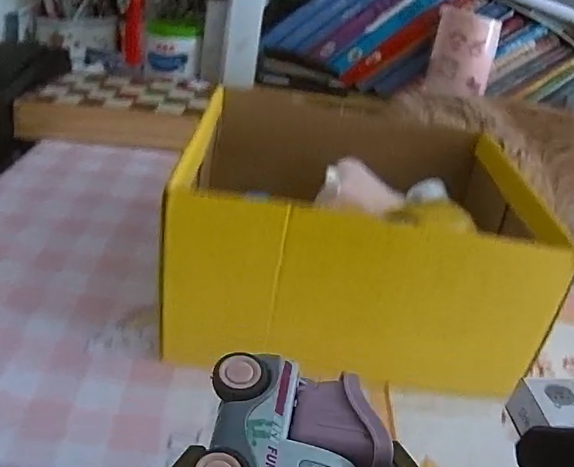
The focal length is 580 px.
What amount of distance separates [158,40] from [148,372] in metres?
0.60

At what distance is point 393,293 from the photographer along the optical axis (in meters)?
0.31

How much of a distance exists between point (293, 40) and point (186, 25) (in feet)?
0.51

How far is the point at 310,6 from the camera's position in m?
0.78

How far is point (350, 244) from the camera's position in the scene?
29.8 centimetres

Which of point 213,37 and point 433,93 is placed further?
point 213,37

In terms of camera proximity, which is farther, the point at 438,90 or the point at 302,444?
the point at 438,90

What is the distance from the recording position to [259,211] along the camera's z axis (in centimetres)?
29.0

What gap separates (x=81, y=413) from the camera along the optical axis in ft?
0.96

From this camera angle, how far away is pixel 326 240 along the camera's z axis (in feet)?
0.97

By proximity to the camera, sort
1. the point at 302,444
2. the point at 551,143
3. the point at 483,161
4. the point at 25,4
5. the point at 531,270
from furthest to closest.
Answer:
1. the point at 25,4
2. the point at 551,143
3. the point at 483,161
4. the point at 531,270
5. the point at 302,444

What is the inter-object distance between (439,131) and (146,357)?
30.3 cm

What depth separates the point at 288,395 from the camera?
126 mm

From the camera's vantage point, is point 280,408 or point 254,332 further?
point 254,332

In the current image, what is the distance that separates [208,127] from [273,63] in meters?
0.41

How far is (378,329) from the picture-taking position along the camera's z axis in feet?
1.06

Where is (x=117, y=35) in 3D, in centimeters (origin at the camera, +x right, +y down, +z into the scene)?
(-26.7, -31.9, 85.4)

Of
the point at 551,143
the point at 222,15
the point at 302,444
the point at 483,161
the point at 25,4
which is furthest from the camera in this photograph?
the point at 25,4

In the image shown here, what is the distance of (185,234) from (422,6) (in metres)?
0.62

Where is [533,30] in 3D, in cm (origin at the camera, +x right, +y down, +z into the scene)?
(35.6, -30.9, 76.0)

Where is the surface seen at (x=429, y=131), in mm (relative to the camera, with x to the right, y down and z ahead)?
(120, -89, 478)

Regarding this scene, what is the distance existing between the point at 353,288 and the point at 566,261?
4.88 inches

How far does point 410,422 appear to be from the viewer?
1.068ft
